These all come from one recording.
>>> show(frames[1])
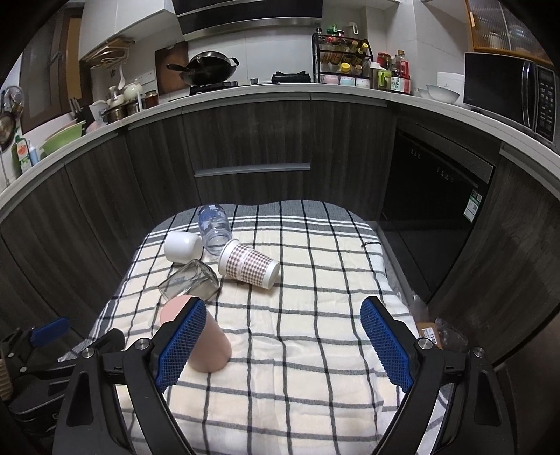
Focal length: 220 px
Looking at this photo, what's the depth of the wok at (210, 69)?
81.5 cm
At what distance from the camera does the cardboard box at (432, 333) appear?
48.6 cm
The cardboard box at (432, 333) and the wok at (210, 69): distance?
147.3 cm
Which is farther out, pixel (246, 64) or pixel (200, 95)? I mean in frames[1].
pixel (246, 64)
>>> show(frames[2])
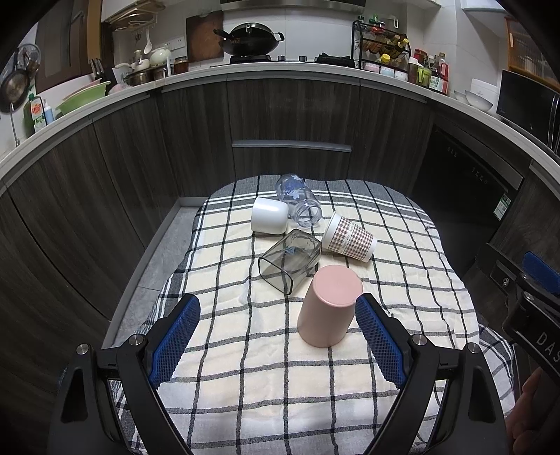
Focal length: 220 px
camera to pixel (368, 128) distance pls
87.5 cm
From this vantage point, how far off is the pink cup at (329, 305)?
21.0 cm
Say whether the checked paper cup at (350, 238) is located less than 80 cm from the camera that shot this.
yes
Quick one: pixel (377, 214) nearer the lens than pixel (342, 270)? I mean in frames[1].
no
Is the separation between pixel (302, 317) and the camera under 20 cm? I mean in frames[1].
no
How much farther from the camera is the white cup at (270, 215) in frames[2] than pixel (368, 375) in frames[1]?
15.7 cm
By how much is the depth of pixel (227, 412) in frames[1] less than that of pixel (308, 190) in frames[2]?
22.9 cm
